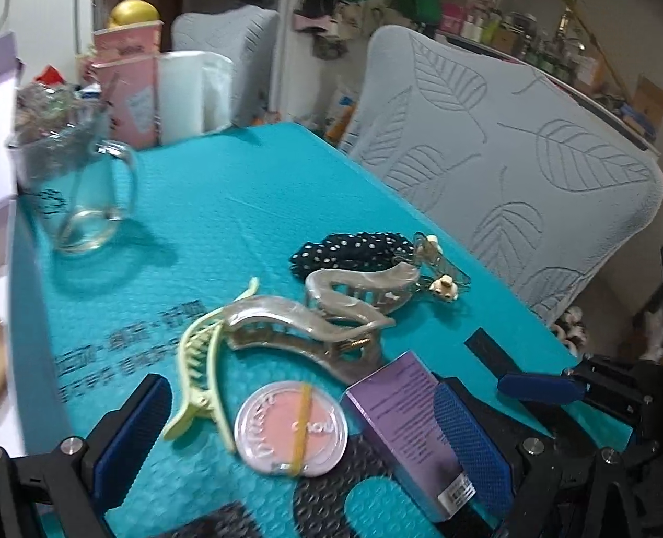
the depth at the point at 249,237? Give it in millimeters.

245 millimeters.

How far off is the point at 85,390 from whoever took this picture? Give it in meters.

0.131 meters.

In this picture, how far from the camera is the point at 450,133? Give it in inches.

14.2 inches.

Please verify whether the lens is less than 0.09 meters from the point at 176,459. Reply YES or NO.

NO.

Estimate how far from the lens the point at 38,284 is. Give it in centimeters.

16.9 centimeters.

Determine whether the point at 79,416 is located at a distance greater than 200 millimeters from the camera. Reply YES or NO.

NO.

